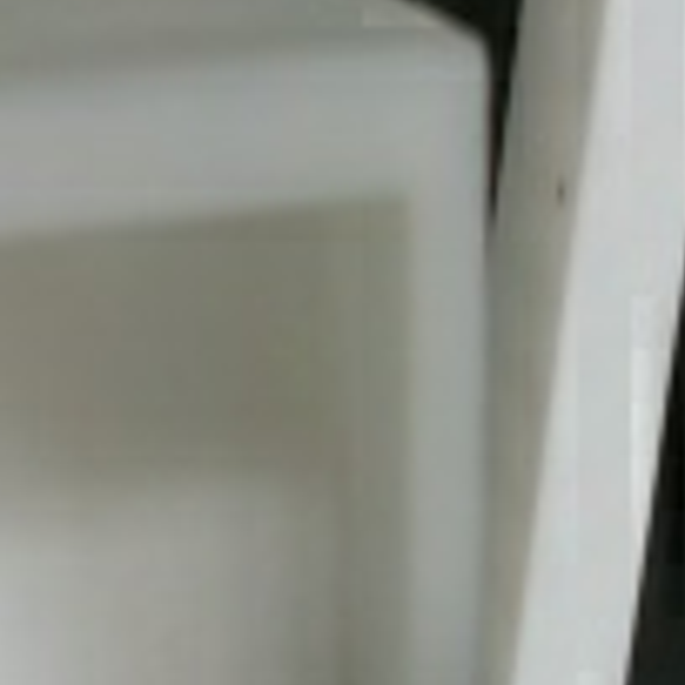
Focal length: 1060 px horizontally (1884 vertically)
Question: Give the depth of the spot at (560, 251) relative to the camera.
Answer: 16.7 cm

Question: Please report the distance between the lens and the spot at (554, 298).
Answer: 16.8 cm

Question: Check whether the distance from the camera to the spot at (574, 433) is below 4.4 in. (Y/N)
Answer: N

